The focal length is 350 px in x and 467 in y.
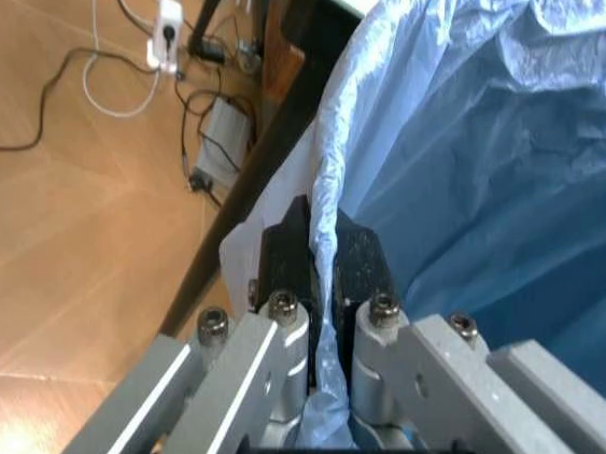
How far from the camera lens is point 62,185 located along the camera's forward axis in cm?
83.0

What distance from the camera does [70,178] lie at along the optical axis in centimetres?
84.7

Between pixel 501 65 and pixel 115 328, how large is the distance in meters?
0.833

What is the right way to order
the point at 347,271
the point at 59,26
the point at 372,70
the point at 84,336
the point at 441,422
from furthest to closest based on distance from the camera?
the point at 59,26, the point at 84,336, the point at 372,70, the point at 347,271, the point at 441,422

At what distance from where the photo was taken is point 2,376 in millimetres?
641

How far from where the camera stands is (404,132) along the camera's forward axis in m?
0.187

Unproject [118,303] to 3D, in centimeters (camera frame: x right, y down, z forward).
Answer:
(-43.2, 13.6, 79.7)

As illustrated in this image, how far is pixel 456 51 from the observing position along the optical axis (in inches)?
6.15

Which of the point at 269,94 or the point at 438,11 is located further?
the point at 269,94

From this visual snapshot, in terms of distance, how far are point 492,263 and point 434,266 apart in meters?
0.035

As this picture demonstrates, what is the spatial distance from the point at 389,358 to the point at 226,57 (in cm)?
137.0

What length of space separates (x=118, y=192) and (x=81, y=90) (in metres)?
0.267

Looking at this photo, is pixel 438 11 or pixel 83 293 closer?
pixel 438 11

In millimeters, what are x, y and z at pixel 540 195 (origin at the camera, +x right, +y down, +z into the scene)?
(134, -14, 204)

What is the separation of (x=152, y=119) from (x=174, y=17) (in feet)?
0.806

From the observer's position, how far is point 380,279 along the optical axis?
0.324 feet

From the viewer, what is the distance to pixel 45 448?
63.6 cm

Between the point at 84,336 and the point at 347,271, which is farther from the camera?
the point at 84,336

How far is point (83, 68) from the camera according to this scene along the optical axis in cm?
98.0

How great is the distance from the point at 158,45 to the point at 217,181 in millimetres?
390

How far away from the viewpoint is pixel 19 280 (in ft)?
2.334

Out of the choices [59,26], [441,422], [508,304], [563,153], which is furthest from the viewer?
[59,26]

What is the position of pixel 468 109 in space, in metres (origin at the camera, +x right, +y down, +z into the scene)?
(0.085, -0.045, 0.183)
